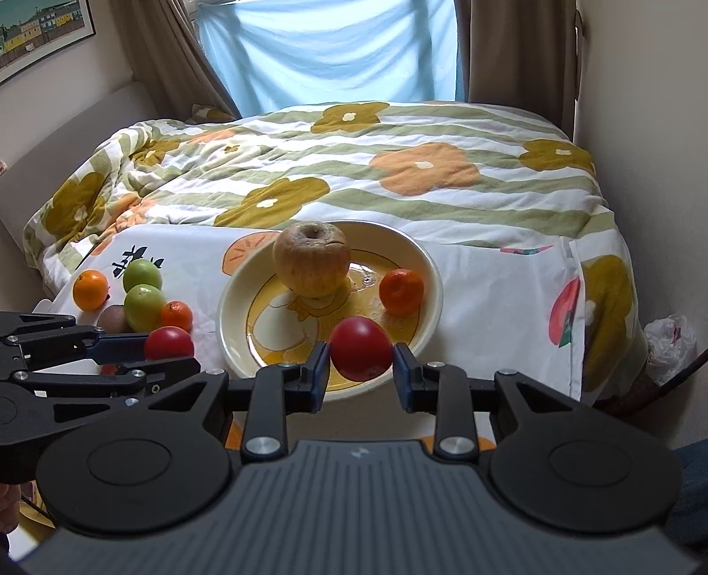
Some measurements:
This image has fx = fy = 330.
Q: Which side of the wrinkled brown apple, left or right as the camera sees it, would you poke so that it slides farther from the kiwi?
A: left
Q: If the arm must stay on the far side of the wrinkled brown apple from the kiwi, which side of the wrinkled brown apple should it be on, right or left?
A: right
